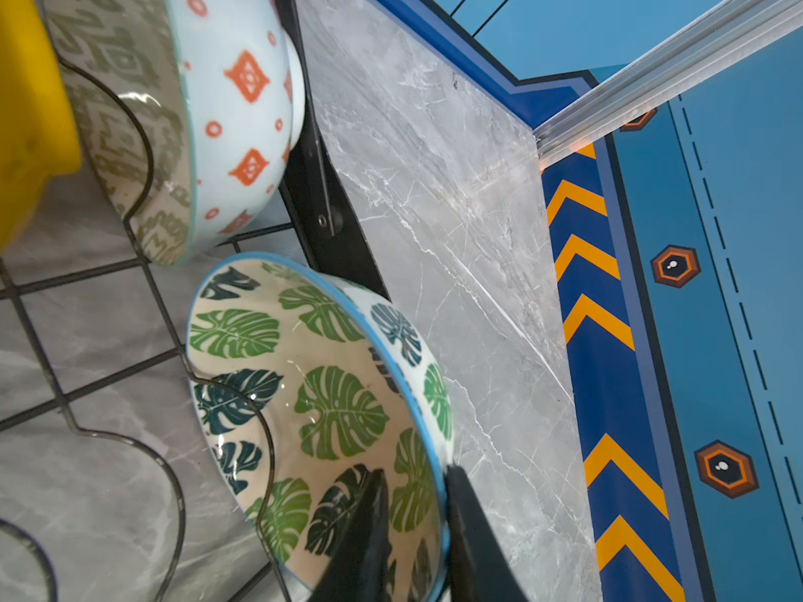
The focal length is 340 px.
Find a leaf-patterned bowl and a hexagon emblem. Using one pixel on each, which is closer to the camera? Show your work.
Leaf-patterned bowl: pixel (292, 335), depth ~ 15.4 cm
Hexagon emblem: pixel (726, 471), depth ~ 33.0 cm
Depths: 15.4 < 33.0
Closer to the camera: leaf-patterned bowl
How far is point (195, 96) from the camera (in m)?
0.078
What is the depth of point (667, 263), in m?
0.391
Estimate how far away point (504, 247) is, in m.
0.355
